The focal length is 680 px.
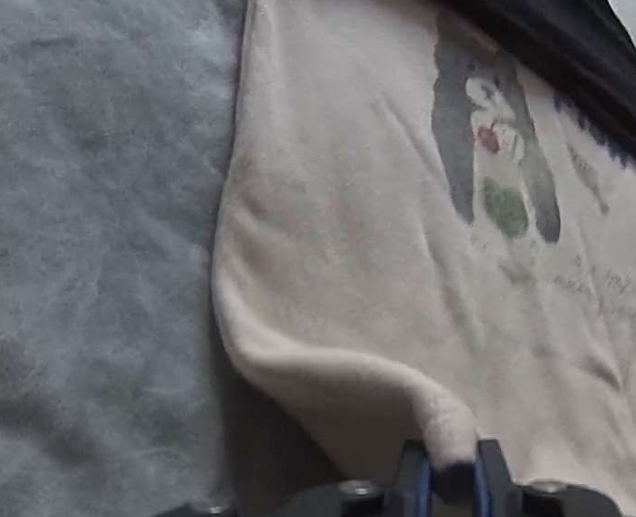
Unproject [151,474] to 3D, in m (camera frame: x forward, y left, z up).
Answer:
(0.179, 0.048, -0.058)

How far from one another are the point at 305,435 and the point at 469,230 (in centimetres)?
12.9

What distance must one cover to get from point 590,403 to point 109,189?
239 mm

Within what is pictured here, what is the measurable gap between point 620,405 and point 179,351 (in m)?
0.24

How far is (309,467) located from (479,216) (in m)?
0.15

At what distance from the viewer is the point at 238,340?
0.663 ft

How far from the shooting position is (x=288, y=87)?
0.26 meters

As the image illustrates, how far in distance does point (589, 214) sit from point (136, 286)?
0.893ft

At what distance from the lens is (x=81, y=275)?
0.616ft

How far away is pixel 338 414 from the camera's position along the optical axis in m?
0.18

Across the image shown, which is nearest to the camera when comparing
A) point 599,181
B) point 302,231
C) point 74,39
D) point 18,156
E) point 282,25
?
point 18,156

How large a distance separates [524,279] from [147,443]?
0.20 m

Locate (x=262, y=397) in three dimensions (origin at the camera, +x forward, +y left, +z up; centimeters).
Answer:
(20.9, 1.8, -4.3)

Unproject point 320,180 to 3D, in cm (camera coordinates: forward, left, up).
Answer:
(25.4, -0.1, 2.9)

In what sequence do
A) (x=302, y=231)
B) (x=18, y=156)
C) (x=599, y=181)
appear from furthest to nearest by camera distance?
(x=599, y=181), (x=302, y=231), (x=18, y=156)

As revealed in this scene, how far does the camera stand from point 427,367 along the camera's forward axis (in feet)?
0.82

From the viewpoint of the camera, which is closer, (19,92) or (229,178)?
(19,92)

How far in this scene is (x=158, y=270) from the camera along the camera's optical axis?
0.20m

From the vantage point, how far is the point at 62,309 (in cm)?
18.1

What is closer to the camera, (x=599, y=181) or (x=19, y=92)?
(x=19, y=92)

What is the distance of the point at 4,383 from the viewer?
16.3 centimetres

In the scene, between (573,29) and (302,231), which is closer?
(302,231)

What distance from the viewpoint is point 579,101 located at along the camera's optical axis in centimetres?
40.3
